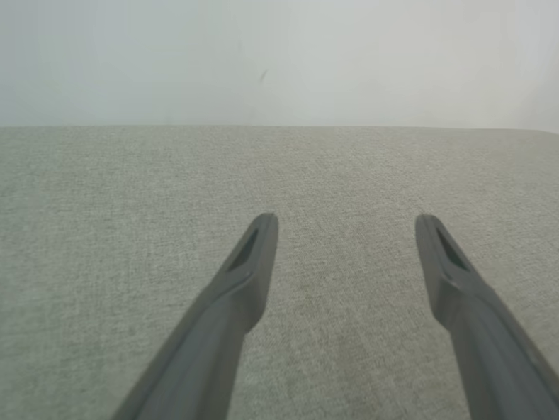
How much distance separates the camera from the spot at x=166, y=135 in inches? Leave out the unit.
10.9
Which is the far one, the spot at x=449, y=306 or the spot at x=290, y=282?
spot at x=290, y=282
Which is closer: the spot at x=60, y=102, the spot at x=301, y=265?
spot at x=301, y=265
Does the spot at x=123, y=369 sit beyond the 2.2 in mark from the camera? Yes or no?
Yes.
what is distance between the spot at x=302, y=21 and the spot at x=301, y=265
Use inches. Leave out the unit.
15.5
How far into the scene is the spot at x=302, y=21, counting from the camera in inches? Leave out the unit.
17.6
